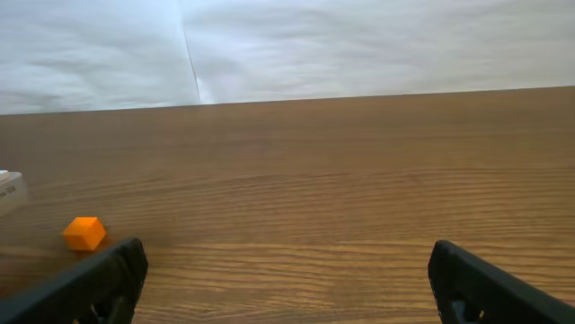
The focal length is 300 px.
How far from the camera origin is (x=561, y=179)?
369 mm

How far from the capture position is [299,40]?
56.4cm

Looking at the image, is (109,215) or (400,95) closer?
(109,215)

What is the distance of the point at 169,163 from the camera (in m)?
0.465

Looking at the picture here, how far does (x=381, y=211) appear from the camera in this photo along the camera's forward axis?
346 millimetres

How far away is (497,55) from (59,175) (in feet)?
2.638

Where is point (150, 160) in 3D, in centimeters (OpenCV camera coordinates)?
(-22.0, -0.7, 47.6)

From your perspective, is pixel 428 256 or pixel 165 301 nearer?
pixel 165 301

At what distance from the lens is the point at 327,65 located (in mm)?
589

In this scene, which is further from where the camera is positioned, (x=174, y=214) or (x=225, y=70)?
(x=225, y=70)

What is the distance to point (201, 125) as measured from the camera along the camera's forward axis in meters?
0.565

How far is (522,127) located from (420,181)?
241mm

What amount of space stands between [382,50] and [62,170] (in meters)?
0.601

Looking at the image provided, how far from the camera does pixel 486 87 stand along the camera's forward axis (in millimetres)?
599

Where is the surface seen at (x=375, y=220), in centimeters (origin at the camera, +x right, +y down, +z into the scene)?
(10.2, 6.3, 33.7)

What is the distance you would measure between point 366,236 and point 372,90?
388 millimetres

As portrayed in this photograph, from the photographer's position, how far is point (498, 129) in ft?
1.558
